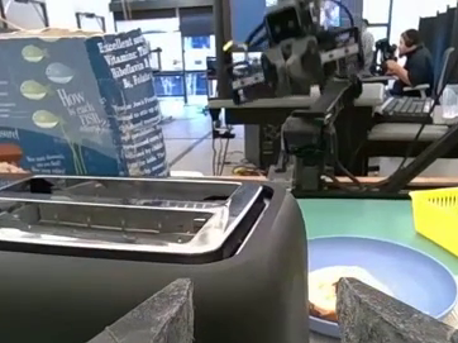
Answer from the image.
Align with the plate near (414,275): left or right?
right
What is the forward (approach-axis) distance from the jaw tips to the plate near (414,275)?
around 310 millimetres
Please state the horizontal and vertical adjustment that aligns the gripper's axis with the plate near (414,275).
right 185 millimetres; down 147 millimetres
